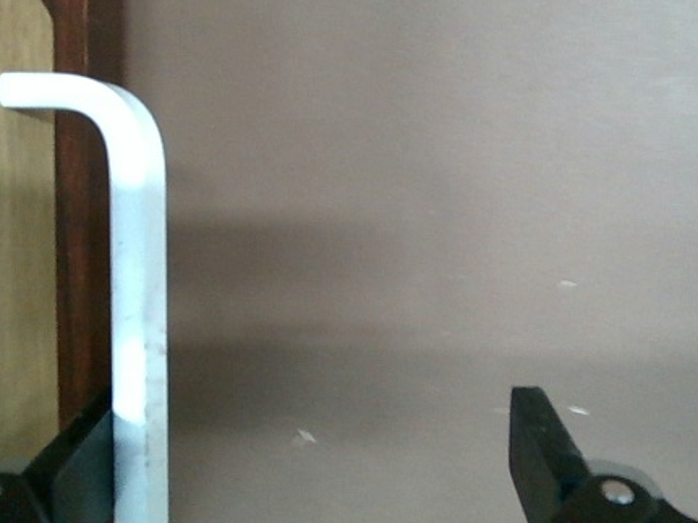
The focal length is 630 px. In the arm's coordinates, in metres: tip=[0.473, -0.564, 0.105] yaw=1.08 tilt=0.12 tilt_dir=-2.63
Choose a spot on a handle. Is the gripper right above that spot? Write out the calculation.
Handle: pixel (136, 305)
Where the gripper would land: (368, 316)
Error right in the image ≈ -0.032 m
Error up in the image ≈ 0.039 m
Image right, in the arm's axes = (cos(yaw), sin(yaw)) = (cos(1.08), sin(1.08)) = (0.471, 0.882)
Image up, in the arm's axes = (-sin(yaw), cos(yaw)) = (-0.882, 0.471)
Move = error right × image right + error up × image up = -0.032 × (0.471, 0.882) + 0.039 × (-0.882, 0.471) = (-0.049, -0.010) m
Target = tip + move = (0.473, -0.564) + (-0.049, -0.010) = (0.424, -0.574) m
Length of the move = √((-0.049)² + (-0.010)²) = 0.050 m
Lined up (within 0.02 m)? 0.050 ≥ 0.02, so no
